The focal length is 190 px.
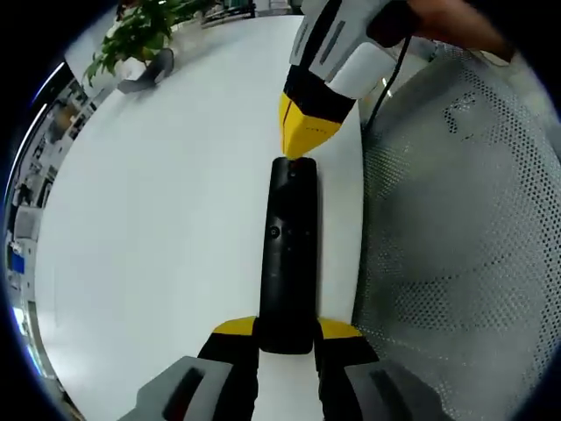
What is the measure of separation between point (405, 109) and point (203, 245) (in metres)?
0.22

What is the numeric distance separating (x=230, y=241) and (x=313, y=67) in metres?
0.14

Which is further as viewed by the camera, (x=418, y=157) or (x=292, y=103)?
(x=418, y=157)

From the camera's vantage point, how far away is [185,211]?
156 mm

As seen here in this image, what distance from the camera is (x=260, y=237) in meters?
0.15

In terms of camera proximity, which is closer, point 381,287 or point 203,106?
point 381,287

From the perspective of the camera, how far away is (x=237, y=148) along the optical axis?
17.5 centimetres

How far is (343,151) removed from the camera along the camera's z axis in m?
0.17

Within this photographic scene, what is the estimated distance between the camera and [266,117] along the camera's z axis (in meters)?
0.19

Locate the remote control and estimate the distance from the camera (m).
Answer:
[289, 254], 0.118 m

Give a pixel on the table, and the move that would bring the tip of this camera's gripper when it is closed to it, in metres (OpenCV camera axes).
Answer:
[158, 228], offset (-0.130, -0.047, 0.028)

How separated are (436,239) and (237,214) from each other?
159 millimetres

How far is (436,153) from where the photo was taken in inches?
3.97

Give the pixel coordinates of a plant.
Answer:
(140, 35)

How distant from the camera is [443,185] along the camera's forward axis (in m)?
0.10

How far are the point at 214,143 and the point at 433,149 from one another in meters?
0.21

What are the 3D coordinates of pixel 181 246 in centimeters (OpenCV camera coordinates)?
(-9.7, 2.0, 14.5)

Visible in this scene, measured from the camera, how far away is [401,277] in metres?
0.13

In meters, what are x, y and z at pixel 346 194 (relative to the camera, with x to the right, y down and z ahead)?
(0.049, -0.026, 0.153)

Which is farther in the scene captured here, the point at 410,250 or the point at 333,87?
the point at 410,250
